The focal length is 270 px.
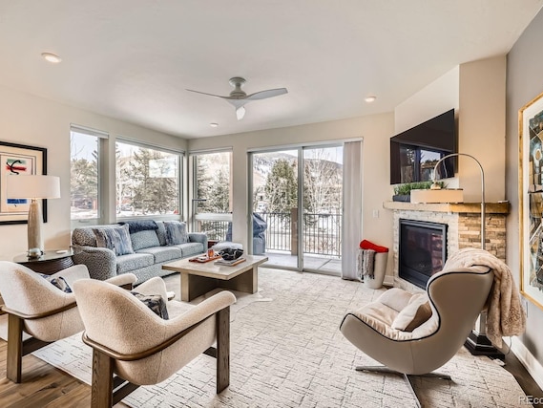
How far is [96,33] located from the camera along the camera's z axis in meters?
2.22

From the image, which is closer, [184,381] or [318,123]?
[184,381]

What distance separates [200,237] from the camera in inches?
208

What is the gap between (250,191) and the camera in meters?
5.42

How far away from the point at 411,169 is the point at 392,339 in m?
2.43

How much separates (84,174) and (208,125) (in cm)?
213

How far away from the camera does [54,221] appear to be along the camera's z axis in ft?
12.4

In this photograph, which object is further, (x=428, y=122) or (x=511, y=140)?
(x=428, y=122)

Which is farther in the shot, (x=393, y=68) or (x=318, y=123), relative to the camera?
(x=318, y=123)

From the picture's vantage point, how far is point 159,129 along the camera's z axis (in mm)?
5207

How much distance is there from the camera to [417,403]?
165 cm

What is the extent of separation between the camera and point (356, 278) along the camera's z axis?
440 centimetres

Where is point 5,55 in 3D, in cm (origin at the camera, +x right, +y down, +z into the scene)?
(-249, -138, 256)

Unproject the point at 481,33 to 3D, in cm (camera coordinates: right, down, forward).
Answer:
(173, -140, 220)

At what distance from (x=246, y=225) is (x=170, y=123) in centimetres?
232

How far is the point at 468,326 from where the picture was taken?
5.22 feet

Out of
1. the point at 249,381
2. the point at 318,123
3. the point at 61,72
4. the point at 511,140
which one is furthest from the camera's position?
the point at 318,123

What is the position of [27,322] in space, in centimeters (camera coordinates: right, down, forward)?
(-169, 82, 189)

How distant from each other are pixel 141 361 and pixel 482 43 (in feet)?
11.4

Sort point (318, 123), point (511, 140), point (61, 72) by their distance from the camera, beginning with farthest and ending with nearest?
point (318, 123)
point (61, 72)
point (511, 140)

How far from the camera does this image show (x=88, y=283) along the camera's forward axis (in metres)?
1.37

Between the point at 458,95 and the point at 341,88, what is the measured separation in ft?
4.03

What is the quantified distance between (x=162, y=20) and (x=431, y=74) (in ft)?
8.83
